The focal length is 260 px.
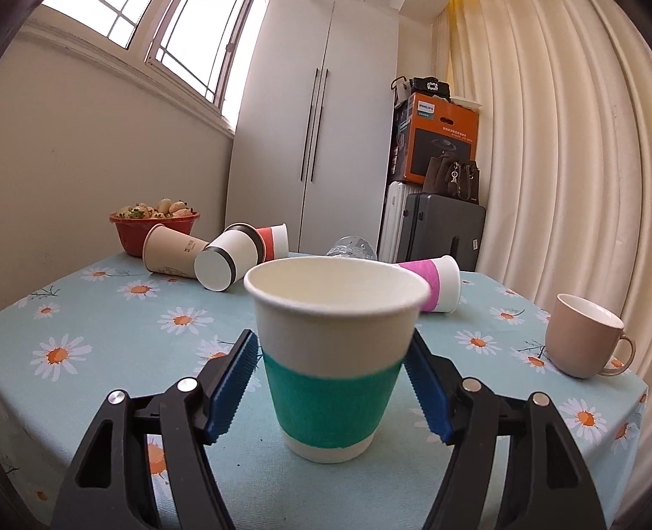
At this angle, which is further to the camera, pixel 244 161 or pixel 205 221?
pixel 244 161

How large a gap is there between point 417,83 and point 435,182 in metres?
0.63

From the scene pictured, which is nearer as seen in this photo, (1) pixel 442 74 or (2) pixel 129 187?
(2) pixel 129 187

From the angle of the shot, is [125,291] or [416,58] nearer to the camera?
[125,291]

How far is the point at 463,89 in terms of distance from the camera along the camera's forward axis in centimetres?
133.8

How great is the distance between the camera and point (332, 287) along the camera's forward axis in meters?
0.13

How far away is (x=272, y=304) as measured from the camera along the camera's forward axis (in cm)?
8.0

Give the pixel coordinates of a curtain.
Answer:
[565, 157]

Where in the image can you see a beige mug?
(586,339)

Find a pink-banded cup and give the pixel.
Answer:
(433, 284)

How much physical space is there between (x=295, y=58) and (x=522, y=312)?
6.098ft

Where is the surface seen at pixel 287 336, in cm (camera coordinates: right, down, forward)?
(-1.2, 2.3, 8.1)

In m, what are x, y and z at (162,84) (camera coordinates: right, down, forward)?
(-0.592, -0.654, 0.630)

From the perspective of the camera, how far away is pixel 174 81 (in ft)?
2.29

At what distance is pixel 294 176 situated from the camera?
1563 mm

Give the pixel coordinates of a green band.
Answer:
(332, 410)

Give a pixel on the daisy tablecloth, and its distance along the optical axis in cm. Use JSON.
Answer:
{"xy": [119, 327], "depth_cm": 18.0}

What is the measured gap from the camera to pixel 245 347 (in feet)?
0.33

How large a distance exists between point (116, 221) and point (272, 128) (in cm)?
139.5

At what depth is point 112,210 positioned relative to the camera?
599 millimetres

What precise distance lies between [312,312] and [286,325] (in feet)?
0.04

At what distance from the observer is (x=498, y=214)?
3.460 feet
